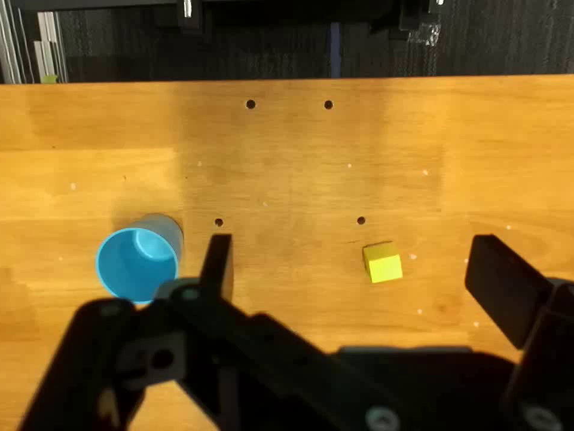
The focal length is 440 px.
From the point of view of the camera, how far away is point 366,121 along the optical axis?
1.541 ft

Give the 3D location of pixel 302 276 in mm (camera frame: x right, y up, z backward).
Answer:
(18, -71, -511)

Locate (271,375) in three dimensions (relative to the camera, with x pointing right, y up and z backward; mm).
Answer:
(-3, -29, -80)

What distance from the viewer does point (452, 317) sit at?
1.738 feet

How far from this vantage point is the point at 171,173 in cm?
47.5

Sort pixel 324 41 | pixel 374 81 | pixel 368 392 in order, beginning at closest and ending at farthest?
1. pixel 368 392
2. pixel 374 81
3. pixel 324 41

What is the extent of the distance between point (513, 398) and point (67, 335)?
89mm

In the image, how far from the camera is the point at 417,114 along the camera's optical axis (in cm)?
46.9

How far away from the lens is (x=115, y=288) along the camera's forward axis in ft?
1.46

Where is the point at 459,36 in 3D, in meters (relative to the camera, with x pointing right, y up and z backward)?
(0.450, 0.468, -1.161)

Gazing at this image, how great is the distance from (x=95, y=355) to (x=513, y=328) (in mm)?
116

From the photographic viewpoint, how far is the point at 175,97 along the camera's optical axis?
45.8cm

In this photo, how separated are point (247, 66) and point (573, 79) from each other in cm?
84.8

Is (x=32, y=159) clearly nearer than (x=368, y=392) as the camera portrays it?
No

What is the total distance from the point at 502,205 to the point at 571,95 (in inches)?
5.15

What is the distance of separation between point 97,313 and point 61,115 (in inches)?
16.77

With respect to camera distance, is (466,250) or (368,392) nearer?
(368,392)

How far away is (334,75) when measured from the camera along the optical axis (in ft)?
3.87

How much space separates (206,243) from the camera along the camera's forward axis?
19.65 inches

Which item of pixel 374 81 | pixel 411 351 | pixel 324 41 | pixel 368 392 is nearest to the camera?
pixel 368 392

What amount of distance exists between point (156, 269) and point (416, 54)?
0.96m

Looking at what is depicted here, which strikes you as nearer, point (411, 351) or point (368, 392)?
point (368, 392)

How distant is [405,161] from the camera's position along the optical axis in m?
0.48
